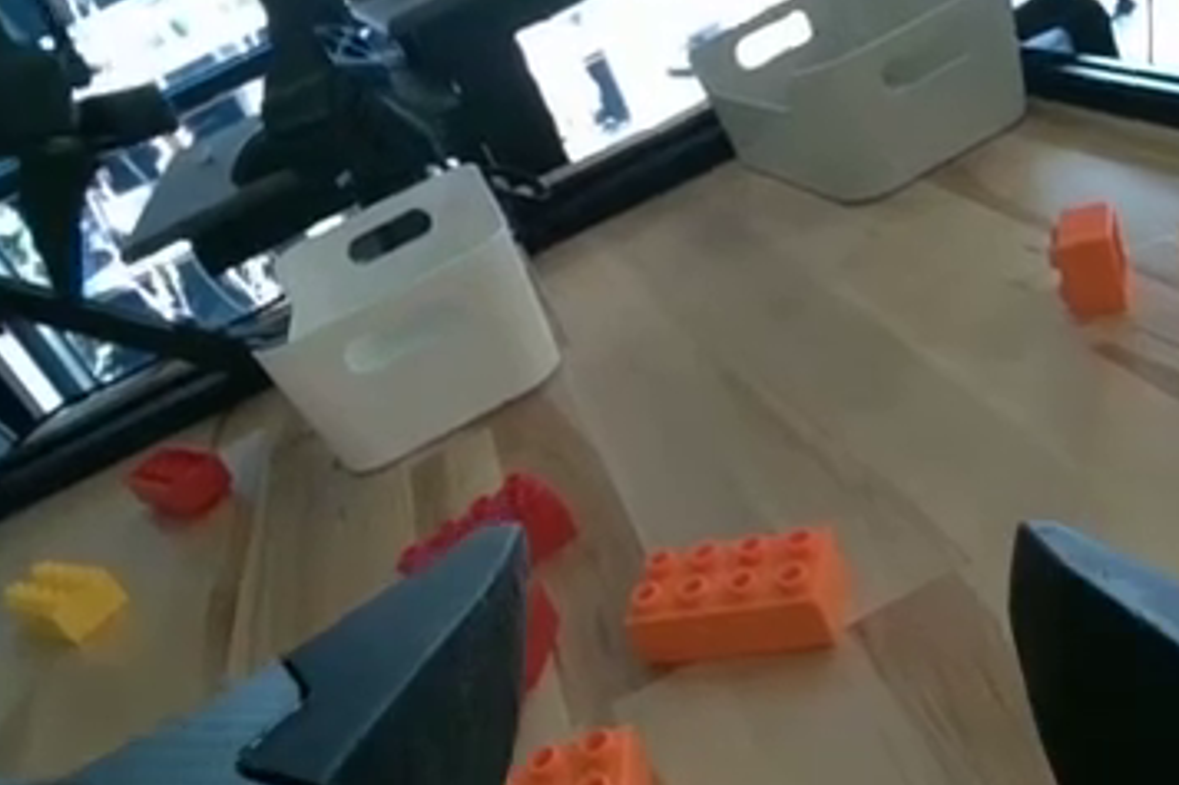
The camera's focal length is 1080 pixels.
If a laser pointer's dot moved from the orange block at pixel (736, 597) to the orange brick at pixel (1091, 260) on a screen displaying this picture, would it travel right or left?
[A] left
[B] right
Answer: B
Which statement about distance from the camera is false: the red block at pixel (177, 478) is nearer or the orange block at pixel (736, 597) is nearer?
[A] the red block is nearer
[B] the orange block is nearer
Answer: A
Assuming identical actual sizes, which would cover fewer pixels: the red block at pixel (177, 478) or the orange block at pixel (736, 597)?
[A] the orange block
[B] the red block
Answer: B
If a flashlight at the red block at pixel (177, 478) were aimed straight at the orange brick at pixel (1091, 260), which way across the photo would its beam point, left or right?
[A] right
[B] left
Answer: A
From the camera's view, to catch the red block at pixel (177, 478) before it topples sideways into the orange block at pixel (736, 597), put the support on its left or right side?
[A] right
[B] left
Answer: A
